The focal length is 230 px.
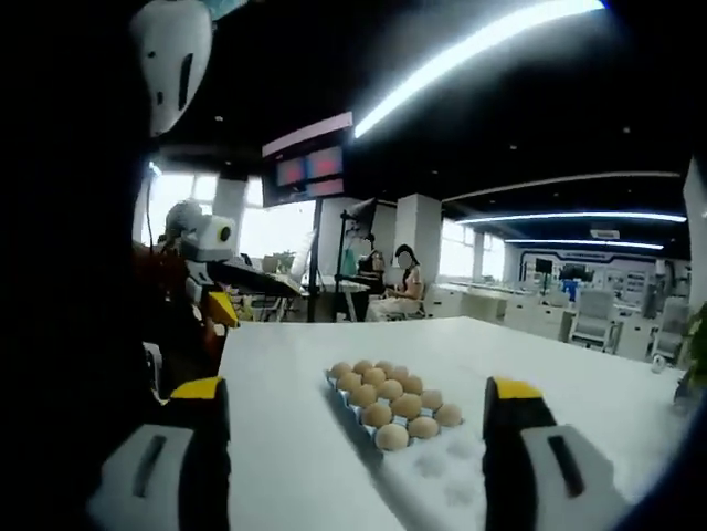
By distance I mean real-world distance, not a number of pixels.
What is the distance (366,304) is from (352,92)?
7.971ft

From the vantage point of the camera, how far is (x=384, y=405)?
0.917ft

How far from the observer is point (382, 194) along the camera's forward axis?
16.259ft

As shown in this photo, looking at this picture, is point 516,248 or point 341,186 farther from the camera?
point 516,248

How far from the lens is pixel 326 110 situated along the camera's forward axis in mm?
2232

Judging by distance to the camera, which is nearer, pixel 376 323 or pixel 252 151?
pixel 376 323

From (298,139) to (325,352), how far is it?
90.7 centimetres

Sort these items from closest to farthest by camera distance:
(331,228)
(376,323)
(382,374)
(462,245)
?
(382,374)
(376,323)
(331,228)
(462,245)

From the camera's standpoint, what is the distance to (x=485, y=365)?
0.53 m

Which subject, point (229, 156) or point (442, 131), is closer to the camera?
point (442, 131)

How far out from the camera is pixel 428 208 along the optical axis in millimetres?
4512

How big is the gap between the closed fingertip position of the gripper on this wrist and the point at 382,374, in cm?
28.4

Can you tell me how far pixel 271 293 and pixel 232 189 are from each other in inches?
192.02

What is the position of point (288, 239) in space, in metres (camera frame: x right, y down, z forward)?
(-1.410, -0.713, 4.645)

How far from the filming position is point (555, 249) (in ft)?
16.11

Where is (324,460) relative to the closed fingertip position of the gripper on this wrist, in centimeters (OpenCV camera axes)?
(-5.1, 17.2, 8.5)

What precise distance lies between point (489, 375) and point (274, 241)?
4640mm

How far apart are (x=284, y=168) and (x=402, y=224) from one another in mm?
4047

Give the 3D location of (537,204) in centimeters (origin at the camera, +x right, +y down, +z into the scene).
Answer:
(376.4, -145.2, 358.4)

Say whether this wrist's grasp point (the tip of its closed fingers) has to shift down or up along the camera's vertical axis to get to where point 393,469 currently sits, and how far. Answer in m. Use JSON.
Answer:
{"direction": "down", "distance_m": 0.164}

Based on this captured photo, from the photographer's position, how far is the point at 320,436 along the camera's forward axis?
26.0 cm

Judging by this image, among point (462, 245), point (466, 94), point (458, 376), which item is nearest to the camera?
point (458, 376)

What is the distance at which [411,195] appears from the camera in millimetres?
4635

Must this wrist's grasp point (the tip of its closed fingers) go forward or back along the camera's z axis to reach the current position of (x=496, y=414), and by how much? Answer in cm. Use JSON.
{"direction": "back", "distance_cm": 6.0}

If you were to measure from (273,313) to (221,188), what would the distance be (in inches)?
135.99

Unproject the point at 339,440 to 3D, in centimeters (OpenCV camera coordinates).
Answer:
(-2.3, 22.7, 25.6)

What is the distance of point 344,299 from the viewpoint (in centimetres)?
250.2
